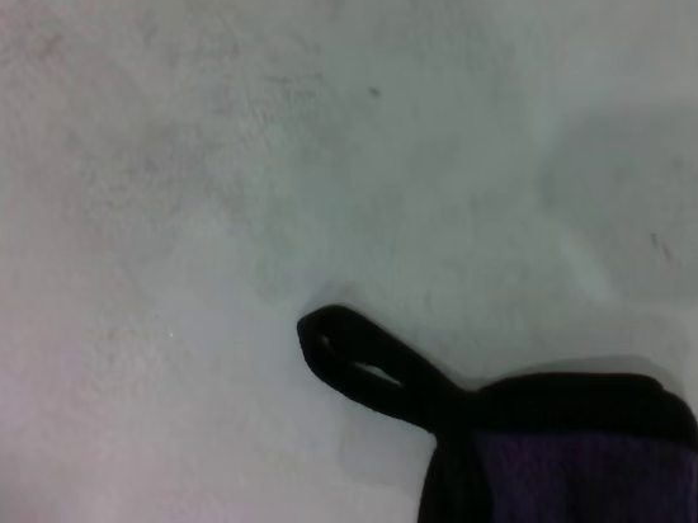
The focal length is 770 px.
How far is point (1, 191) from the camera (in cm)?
18.9
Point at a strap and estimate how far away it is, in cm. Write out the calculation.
Position in the image: (350, 354)
Endpoints: (300, 320), (452, 423)
Span in the image = sqrt((452 - 300)^2 + (423 - 320)^2) = 184 px
Actual span ≈ 4.6 cm
Depth = focal length * actual span / span in the image = 770 * 4.6 / 184 = 19.2 cm
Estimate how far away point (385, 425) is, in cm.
19.4
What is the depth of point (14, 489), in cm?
18.4
